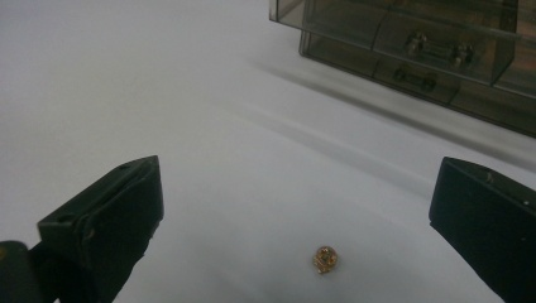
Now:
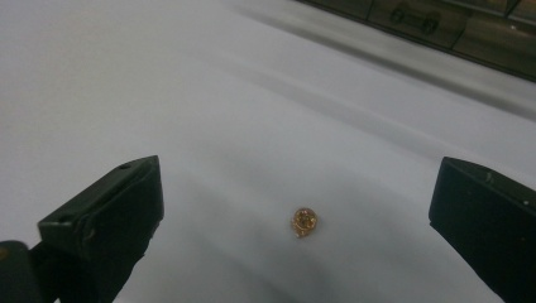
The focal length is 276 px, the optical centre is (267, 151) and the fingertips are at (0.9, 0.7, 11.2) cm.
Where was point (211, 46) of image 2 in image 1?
[234, 96]
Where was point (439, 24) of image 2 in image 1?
[436, 83]
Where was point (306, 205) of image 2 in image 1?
[327, 243]
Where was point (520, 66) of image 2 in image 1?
[511, 120]
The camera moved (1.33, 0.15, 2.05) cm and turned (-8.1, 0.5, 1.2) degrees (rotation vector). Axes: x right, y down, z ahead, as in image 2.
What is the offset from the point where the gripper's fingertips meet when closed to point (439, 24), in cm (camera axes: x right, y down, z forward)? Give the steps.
Match in image 1: (436, 83)
Lens distortion: small
With the camera's turn undone = (436, 83) rotated by (8.1, -0.5, -1.2) degrees = (439, 37)
Parallax in y = 37 − 24 = 13 px
Pixels from centre = 37 − 151 = -114 px
Depth = (focal length × move down − pixels from centre × move ahead) ÷ parallax = (276 × 0.15 − (-114) × 2.05) ÷ 13 = (41.4 − (-233.7)) ÷ 13 = 275.1 ÷ 13 = 21.2 cm
Right of the camera ≈ 13.4 cm
Down from the camera ≈ -9.9 cm
Offset = (right, down, depth) − fingertips = (13.4, -9.9, 21.2) − (0.9, 0.7, 11.2) = (12.5, -10.6, 10.0) cm
Is that point where the fingertips would close? no
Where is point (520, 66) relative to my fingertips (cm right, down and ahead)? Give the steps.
Match in image 1: (511, 120)
Lens distortion: small
With the camera's turn undone = (511, 120) rotated by (8.1, -0.5, -1.2) degrees = (512, 75)
Parallax in y = 75 − 66 = 9 px, too small to triangulate
Depth by eye ≈ 20.3 cm
Right of the camera ≈ 18.8 cm
Down from the camera ≈ -6.3 cm
Offset = (right, down, depth) − fingertips = (18.8, -6.3, 20.3) − (0.9, 0.7, 11.2) = (17.9, -7.0, 9.1) cm
Is that point where the fingertips would close? no
